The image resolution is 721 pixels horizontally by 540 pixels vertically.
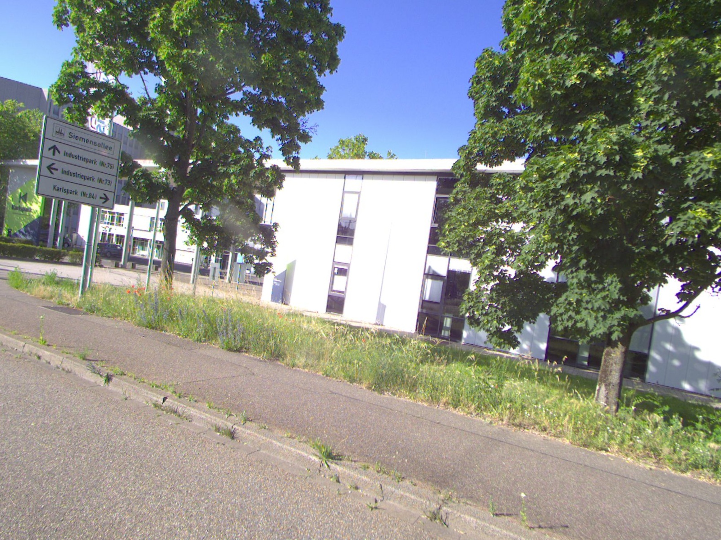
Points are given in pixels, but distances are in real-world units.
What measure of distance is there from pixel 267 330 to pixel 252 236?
728cm

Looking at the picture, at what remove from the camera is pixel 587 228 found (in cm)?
571

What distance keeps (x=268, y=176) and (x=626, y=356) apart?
9.38m

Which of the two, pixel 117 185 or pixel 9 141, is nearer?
pixel 117 185

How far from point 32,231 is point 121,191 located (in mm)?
39484

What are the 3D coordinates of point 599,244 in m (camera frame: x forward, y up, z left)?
(6.21, 0.33, -3.22)

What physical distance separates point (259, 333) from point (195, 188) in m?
7.20

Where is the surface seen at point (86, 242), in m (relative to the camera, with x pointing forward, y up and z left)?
(76.98, 4.65, 48.80)

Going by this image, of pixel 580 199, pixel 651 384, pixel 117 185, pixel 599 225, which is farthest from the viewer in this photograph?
pixel 651 384

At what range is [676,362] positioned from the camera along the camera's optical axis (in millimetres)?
17237

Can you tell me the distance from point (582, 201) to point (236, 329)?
20.7 feet

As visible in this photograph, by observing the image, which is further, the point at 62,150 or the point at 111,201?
the point at 111,201

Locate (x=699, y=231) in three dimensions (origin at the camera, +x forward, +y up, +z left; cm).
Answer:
(479, 38, -349)

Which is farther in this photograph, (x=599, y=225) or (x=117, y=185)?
(x=117, y=185)

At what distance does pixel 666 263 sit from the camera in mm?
6192

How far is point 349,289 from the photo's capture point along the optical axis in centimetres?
2422

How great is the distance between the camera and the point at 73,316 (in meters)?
9.16

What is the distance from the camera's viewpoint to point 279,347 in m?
7.75

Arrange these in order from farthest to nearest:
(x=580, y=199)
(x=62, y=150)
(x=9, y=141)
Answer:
(x=9, y=141), (x=62, y=150), (x=580, y=199)

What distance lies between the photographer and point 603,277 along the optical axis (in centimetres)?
653

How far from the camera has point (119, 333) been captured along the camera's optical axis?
25.9ft

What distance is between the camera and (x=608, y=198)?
626cm

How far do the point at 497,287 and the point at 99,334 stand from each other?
8.37 meters
